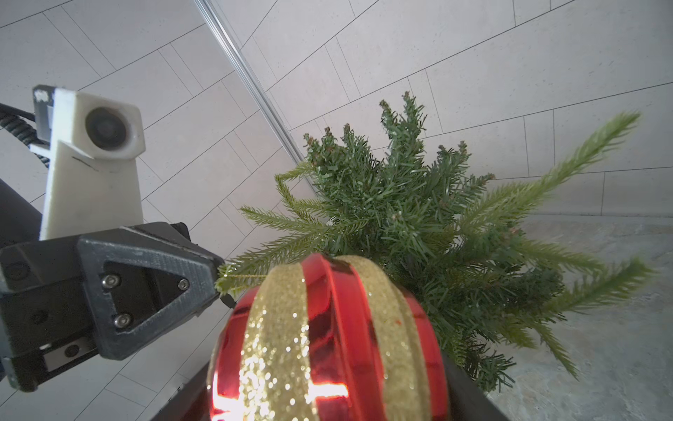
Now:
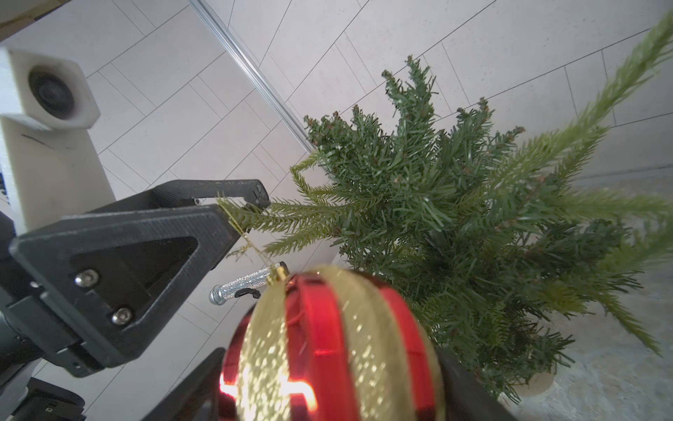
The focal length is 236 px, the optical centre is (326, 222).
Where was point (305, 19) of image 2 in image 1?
[297, 13]
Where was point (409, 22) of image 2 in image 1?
[399, 43]
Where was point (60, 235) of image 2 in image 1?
moved
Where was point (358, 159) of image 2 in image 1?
[351, 184]
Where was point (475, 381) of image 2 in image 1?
on the gripper
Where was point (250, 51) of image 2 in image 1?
[234, 30]
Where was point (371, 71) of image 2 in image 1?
[357, 81]
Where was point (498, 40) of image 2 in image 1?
[474, 80]
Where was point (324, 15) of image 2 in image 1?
[317, 15]
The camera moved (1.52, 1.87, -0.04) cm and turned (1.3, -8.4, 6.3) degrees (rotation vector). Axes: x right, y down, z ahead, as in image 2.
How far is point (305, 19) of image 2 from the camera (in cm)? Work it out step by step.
Match in image 1: (297, 13)
Lens distortion: small, but non-square pixels can throw off triangulation
Depth by eye ≈ 53.6 cm
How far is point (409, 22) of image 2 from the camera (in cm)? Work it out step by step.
Match in image 1: (399, 43)
Lens distortion: small, but non-square pixels can throw off triangulation
Depth by eye ≈ 42.7 cm
